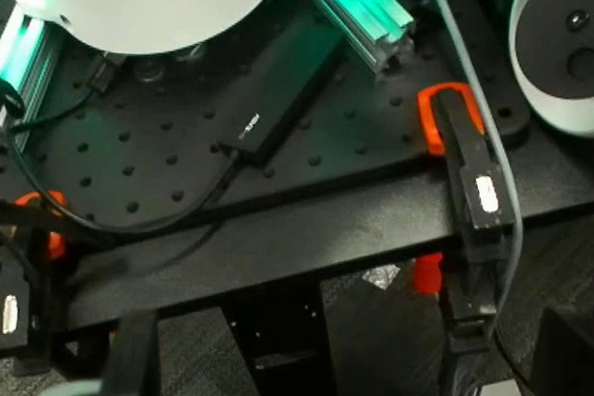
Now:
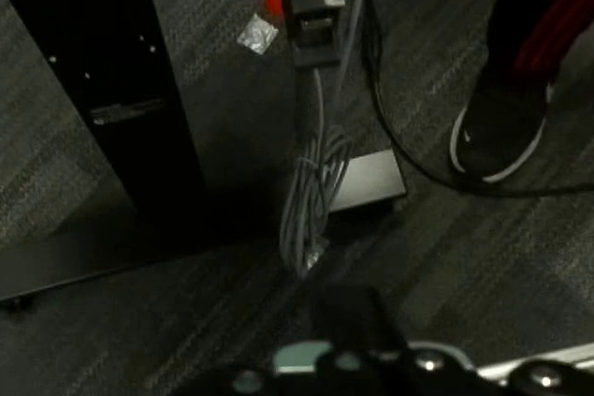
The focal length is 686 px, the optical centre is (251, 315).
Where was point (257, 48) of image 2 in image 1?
[381, 284]
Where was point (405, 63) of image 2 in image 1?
[521, 297]
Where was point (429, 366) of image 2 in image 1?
on the gripper
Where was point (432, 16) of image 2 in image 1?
[544, 256]
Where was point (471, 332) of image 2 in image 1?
out of view
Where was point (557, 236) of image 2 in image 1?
out of view
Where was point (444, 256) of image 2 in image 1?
out of view
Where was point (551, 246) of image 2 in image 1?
out of view
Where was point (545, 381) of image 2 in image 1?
on the gripper
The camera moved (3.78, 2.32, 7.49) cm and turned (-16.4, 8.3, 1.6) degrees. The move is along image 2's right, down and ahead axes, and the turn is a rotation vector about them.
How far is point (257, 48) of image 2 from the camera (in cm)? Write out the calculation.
In image 1: (381, 284)
Lens distortion: small
With the camera's turn undone = (381, 284) rotated by (16.4, -8.3, -1.6) degrees = (280, 79)
Parallax in y = 79 - 48 = 31 px
Pixels from centre = 79 - 315 = -236 px
Depth = (focal length · move down - pixels from centre · move ahead) / parallax = (686 · 2.32 - (-236) · 7.49) / 31 = (1591.52 - (-1767.64)) / 31 = 3359.16 / 31 = 108.4 cm
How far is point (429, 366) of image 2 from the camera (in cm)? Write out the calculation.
In image 1: it moves with the camera, so can't triangulate
Estimated depth ≈ 12.9 cm
